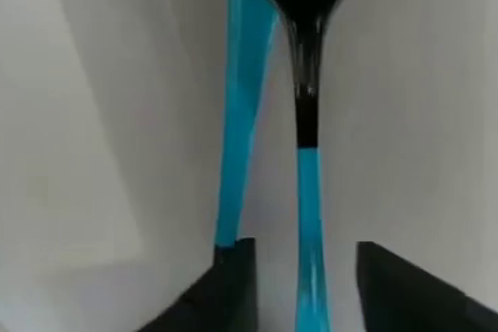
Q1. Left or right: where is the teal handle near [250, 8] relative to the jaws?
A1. Left

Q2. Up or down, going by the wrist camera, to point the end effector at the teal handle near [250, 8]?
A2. Up

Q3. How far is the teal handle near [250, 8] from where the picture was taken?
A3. Roughly 91 millimeters

